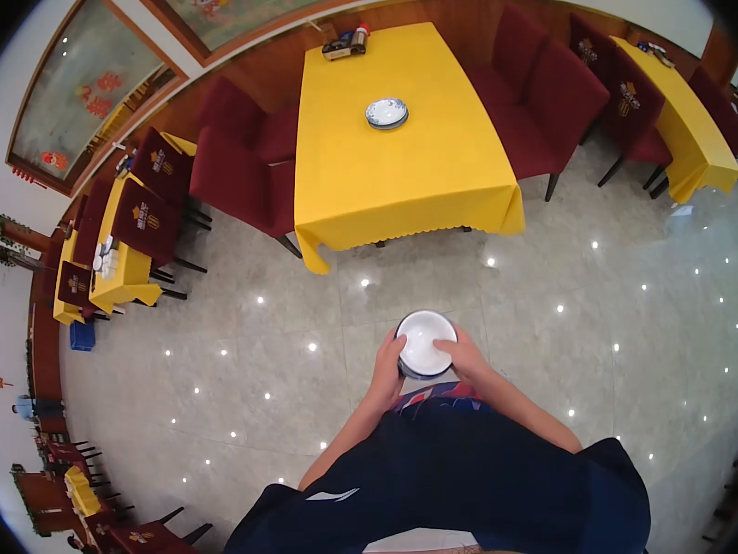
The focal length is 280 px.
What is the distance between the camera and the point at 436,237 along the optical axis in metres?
1.61

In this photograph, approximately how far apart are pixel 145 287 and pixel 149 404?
1.07 metres

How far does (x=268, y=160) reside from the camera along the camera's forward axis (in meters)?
1.44

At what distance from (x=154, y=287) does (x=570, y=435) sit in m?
2.14

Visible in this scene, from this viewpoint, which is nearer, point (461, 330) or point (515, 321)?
point (461, 330)

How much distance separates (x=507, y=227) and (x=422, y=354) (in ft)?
2.62

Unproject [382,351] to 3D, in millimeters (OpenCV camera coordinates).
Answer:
(24, 127, 475)

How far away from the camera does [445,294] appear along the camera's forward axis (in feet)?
5.04

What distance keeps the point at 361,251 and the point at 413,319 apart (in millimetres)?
1289

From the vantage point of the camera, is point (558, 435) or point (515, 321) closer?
point (558, 435)

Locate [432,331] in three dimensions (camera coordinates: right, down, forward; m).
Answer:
(0.116, 0.100, 0.504)

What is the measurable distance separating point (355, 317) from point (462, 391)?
1.14 meters

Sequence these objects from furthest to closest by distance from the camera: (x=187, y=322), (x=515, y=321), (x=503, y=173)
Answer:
(x=187, y=322), (x=515, y=321), (x=503, y=173)

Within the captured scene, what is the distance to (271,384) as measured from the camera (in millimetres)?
1610

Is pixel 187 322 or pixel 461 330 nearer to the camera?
pixel 461 330

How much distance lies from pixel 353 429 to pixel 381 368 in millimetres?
116

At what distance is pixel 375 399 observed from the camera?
1.426 feet

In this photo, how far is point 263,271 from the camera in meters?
1.86

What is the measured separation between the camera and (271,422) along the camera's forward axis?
158.1 cm

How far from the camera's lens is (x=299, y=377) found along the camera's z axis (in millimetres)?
1587

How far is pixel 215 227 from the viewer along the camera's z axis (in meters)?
2.10

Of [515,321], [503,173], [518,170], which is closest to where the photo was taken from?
[503,173]

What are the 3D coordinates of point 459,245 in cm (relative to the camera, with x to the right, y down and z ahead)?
(51.4, -18.1, 155.9)
